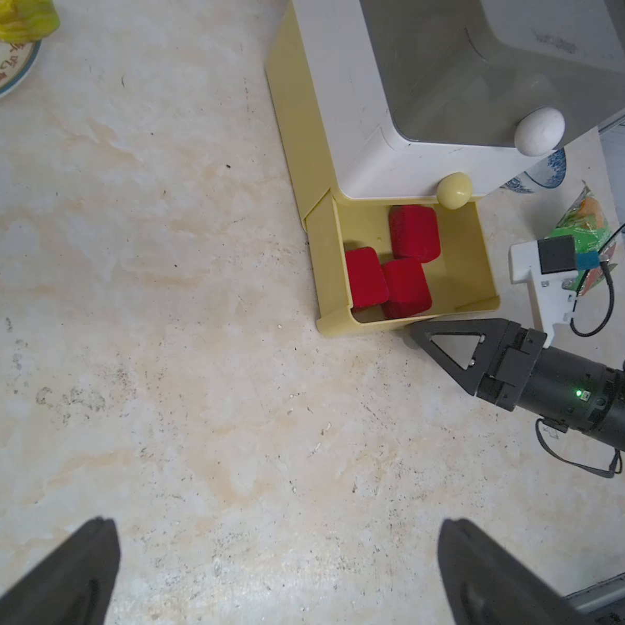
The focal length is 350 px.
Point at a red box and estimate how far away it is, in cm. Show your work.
Pixel: (413, 228)
Edges: (391, 237), (438, 230)
Size in the image = √((438 − 391)² + (237 − 230)²) = 48 px
Real size ≈ 5.1 cm
Distance from the camera = focal length × real size ÷ size in the image = 350 × 5.1 ÷ 48 = 37.2 cm
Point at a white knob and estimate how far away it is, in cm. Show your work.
Pixel: (538, 135)
Edges: (525, 116), (555, 146)
Size in the image = √((555 − 525)² + (146 − 116)²) = 42 px
Real size ≈ 2.9 cm
Distance from the camera = focal length × real size ÷ size in the image = 350 × 2.9 ÷ 42 = 24.2 cm
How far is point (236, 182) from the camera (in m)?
0.352
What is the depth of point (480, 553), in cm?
7.6
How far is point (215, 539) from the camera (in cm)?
28.4
